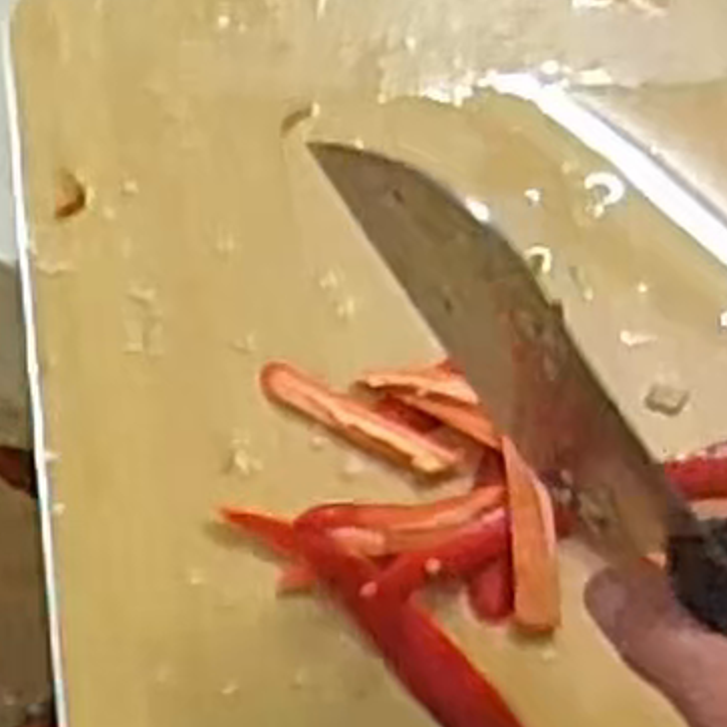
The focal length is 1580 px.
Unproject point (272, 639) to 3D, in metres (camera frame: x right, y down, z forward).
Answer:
(-0.029, 0.089, 0.507)

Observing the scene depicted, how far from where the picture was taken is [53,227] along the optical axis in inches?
22.91

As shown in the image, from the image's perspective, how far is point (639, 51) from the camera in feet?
2.036

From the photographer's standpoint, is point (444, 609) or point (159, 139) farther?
point (159, 139)

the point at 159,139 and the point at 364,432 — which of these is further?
the point at 159,139

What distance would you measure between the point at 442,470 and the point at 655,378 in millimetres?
88

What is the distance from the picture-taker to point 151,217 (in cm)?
58.3

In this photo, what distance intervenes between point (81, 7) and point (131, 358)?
0.157 m

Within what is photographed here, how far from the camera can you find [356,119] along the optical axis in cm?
60.3

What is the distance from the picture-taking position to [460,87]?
24.19 inches

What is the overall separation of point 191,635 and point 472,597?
93 mm

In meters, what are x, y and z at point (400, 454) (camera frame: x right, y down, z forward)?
(0.013, 0.031, 0.537)

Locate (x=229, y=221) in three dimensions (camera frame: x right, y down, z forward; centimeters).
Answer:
(-4.9, -5.2, 58.0)

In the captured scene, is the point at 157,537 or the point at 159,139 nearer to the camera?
the point at 157,537

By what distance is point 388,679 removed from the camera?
19.76 inches

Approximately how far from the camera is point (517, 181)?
59.3 cm

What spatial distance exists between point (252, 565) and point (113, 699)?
62mm

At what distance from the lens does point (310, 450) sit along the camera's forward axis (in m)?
0.539

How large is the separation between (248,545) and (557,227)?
167mm

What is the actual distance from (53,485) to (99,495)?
0.058ft

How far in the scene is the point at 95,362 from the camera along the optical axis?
21.76 inches
